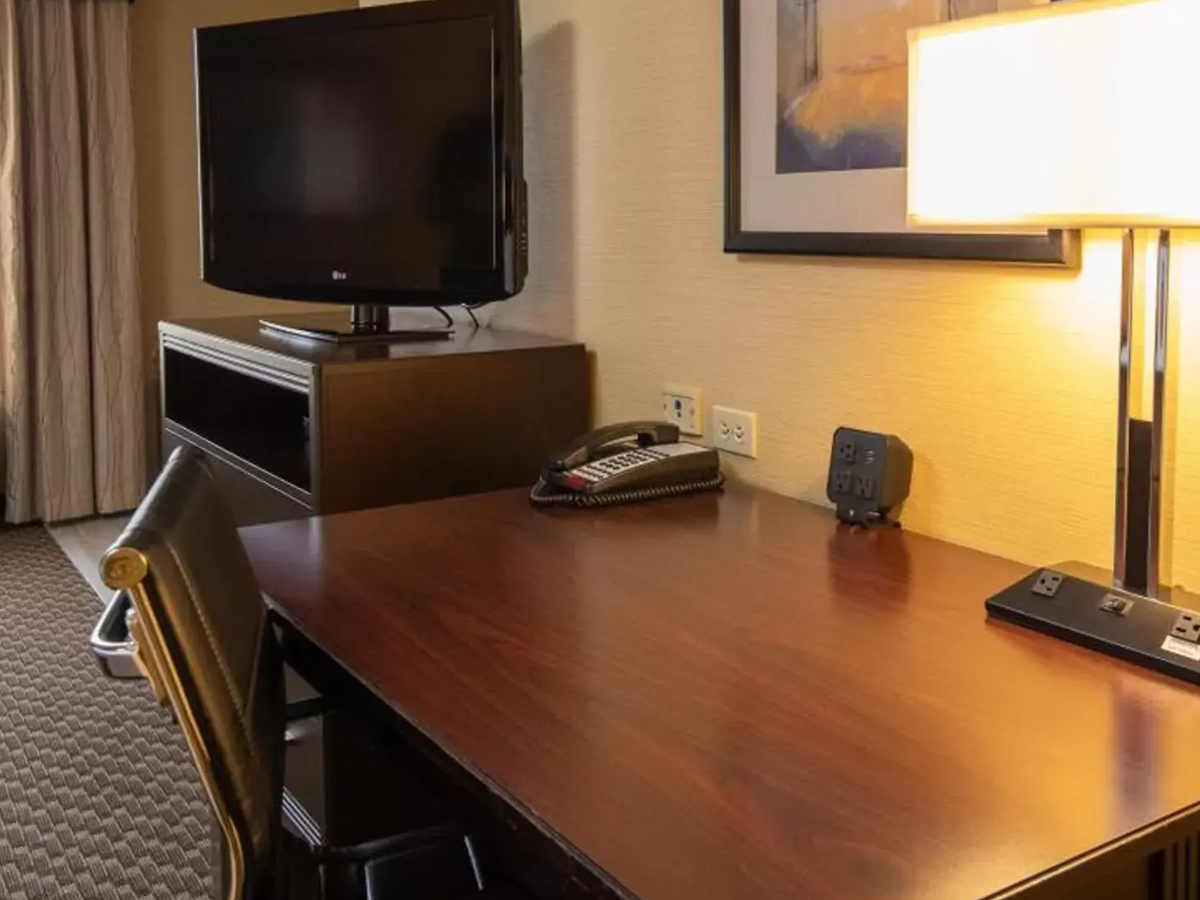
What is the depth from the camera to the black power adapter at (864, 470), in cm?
172.1
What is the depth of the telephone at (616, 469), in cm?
193.8
